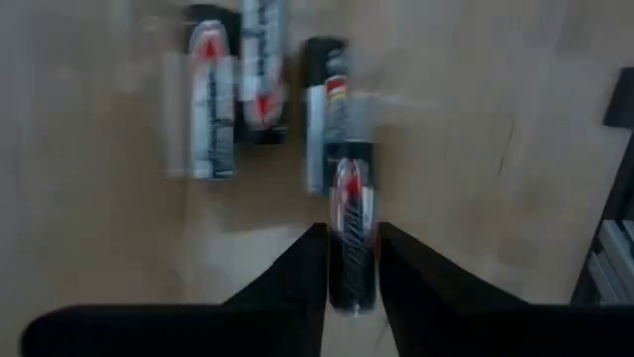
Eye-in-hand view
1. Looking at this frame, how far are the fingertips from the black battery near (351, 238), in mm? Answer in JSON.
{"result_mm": 17}
